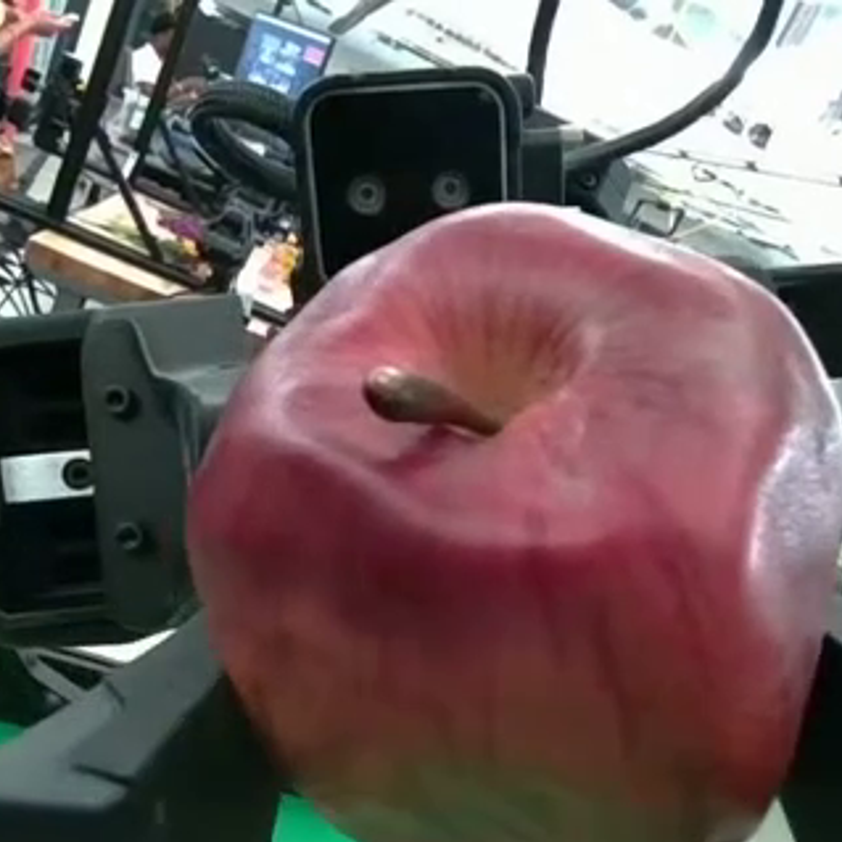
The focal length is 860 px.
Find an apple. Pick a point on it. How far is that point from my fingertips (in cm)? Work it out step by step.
Where the fingertips would meet: pixel (499, 619), depth ≈ 10.9 cm
Apple: pixel (516, 516), depth ≈ 7.0 cm
Ahead = object depth − fingertip depth = 7.0 − 10.9 = -3.9 cm
Right of the fingertips ≈ -0.2 cm
Down from the fingertips ≈ -1.5 cm
Straight-line distance = √(ahead² + right² + down²) = √((-3.9)² + (-0.2)² + (-1.5)²) = 4.2 cm
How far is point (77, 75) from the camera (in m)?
2.028
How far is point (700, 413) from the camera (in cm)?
7.2
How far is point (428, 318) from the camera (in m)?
0.083
